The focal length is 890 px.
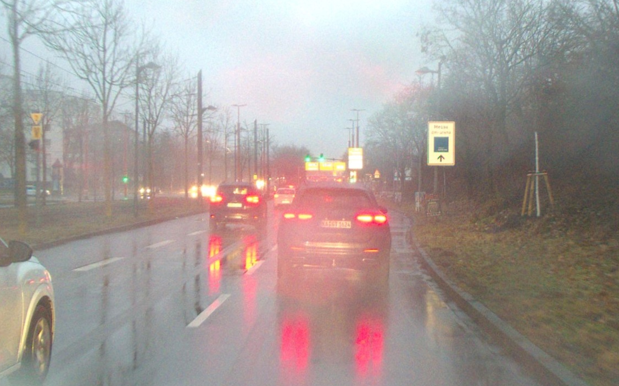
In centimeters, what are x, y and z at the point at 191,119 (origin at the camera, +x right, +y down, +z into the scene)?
(-680, -401, 5121)

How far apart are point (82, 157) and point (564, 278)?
18650 millimetres

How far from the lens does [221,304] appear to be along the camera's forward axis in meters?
11.7

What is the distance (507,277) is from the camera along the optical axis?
14.3m

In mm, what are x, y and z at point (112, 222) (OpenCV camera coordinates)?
(-6551, 939, 29677)

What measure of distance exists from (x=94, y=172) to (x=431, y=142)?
1425 cm

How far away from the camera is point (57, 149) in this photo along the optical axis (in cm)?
2814

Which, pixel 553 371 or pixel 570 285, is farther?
pixel 570 285

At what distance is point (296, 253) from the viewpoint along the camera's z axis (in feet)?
44.7

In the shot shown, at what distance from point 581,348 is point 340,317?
19.2 feet

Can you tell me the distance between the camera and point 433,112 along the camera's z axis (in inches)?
1423

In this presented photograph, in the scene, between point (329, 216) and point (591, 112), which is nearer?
point (329, 216)

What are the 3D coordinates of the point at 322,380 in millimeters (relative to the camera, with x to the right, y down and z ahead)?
(190, 2706, 13398)

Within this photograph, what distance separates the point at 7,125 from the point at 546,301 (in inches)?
826

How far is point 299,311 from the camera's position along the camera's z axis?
13.6 m

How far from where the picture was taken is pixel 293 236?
45.0ft

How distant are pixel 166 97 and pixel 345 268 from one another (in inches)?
1136

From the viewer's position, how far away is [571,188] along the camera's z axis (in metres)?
26.5

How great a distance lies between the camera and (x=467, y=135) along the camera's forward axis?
3597 cm

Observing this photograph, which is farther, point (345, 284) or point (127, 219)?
point (127, 219)

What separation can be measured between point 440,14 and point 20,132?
17075mm

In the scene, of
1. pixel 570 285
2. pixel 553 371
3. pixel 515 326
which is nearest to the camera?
pixel 553 371

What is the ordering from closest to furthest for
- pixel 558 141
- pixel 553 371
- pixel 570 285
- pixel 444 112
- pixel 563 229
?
pixel 553 371 → pixel 570 285 → pixel 563 229 → pixel 558 141 → pixel 444 112
